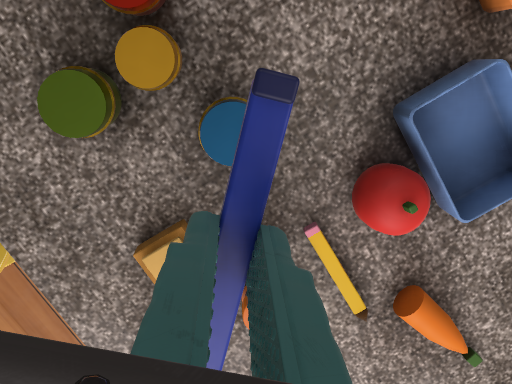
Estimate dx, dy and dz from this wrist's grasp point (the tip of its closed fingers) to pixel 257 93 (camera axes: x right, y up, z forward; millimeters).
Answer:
(10, 57, -24)

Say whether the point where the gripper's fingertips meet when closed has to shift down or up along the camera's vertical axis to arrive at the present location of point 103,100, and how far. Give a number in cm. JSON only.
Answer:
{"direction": "up", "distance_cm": 10.1}

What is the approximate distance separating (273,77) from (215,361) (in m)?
0.118

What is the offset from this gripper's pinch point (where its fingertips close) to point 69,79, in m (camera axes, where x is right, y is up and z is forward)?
(-0.149, 0.118, 0.202)

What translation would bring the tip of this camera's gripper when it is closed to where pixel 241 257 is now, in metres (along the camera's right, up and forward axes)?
(0.003, -0.004, -0.005)

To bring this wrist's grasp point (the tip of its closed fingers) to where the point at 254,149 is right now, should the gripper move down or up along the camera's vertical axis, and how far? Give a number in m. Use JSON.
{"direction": "up", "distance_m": 0.038}

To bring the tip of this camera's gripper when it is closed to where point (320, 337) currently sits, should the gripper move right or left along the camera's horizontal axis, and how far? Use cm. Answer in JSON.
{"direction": "right", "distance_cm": 2.5}

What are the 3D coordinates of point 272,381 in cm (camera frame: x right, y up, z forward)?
(0.3, -3.1, 7.3)

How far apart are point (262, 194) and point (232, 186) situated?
12 millimetres

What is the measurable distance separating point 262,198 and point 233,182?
0.042ft

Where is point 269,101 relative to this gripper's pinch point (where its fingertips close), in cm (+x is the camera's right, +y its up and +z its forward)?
(1.4, 5.4, -2.1)

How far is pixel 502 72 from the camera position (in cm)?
42.1

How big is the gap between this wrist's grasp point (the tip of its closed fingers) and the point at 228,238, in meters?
0.009

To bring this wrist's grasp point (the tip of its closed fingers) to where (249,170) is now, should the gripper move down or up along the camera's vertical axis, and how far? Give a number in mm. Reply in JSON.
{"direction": "up", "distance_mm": 30}

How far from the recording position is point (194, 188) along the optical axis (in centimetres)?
47.5

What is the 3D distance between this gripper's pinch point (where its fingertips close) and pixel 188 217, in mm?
306

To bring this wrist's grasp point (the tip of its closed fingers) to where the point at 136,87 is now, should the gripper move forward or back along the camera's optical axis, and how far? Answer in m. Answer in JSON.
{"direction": "forward", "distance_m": 0.223}

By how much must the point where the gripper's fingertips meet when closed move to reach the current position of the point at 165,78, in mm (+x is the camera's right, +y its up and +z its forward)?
(-68, 119, 206)

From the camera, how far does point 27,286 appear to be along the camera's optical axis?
58.78 inches

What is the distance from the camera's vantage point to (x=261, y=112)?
16.4 cm
